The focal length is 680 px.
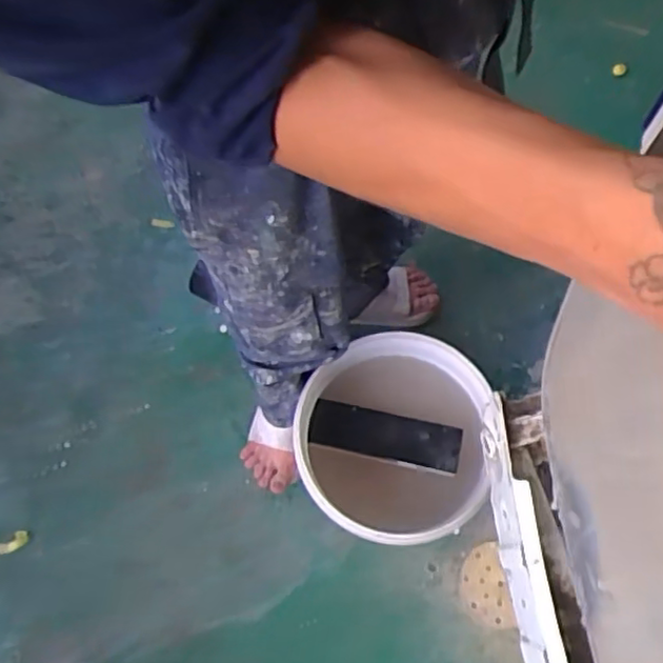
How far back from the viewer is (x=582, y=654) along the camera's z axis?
690 millimetres

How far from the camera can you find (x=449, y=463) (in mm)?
991

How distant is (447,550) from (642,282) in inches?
41.81

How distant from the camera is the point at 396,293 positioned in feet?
4.224

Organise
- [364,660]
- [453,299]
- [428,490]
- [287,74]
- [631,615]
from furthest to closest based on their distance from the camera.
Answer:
[453,299]
[364,660]
[428,490]
[631,615]
[287,74]

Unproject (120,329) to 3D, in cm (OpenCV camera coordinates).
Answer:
(-41.5, -0.3, 133.1)

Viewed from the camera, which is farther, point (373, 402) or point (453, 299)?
point (453, 299)

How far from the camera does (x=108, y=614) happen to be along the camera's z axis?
3.682ft

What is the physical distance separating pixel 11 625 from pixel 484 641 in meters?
0.788

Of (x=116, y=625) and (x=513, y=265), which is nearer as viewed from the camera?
(x=116, y=625)

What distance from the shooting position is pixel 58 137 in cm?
151.0

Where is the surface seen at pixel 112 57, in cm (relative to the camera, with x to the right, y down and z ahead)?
(-9.3, -11.6, 28.8)

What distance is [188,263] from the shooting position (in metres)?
1.367

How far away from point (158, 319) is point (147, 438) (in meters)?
0.246

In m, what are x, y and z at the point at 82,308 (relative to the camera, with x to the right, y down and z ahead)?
(-0.499, -0.045, 1.356)

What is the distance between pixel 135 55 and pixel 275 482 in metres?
0.989

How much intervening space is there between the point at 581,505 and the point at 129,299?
115.0cm

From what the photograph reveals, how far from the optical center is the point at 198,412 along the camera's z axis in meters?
1.282

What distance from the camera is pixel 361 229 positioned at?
101.2 centimetres

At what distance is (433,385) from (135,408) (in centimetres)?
56.2

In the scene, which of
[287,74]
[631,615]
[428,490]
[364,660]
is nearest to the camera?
[287,74]

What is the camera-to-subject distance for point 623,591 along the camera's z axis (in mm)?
348

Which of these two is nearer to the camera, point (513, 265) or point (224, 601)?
point (224, 601)
